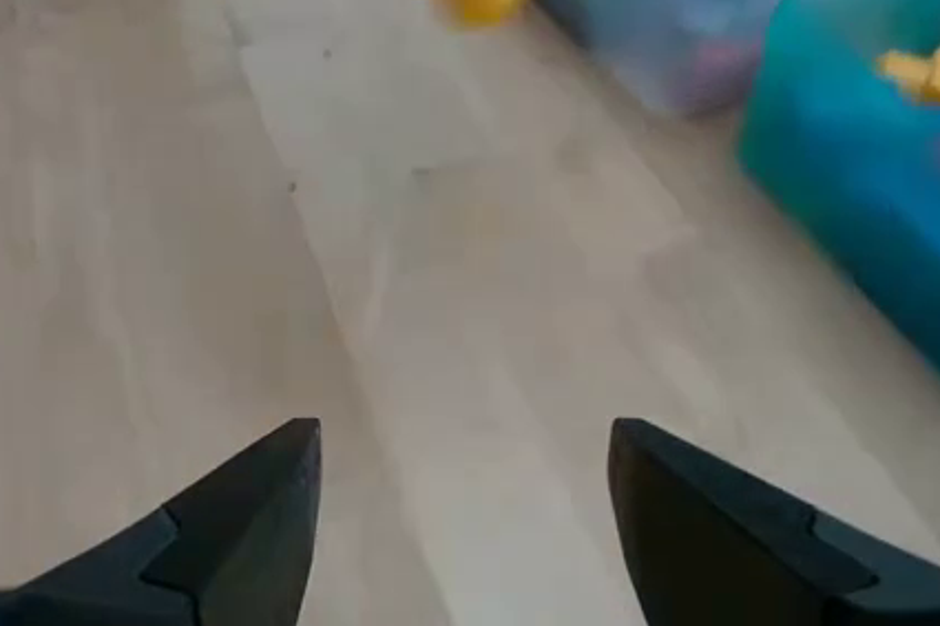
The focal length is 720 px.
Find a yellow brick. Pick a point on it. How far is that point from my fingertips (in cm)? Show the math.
Where the fingertips would meet: pixel (468, 444), depth: about 10.9 cm
Yellow brick: pixel (912, 67), depth: about 28.5 cm
Forward = object depth - fingertip depth = 28.5 - 10.9 = 17.6 cm
Right of the fingertips: about 19.5 cm
Down from the fingertips: about -12.1 cm
Straight-line distance = sqrt(forward^2 + right^2 + down^2) = sqrt(17.6^2 + 19.5^2 + (-12.1)^2) = 28.9 cm
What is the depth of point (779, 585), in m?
0.066
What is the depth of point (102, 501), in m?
0.202
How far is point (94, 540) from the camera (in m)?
0.196
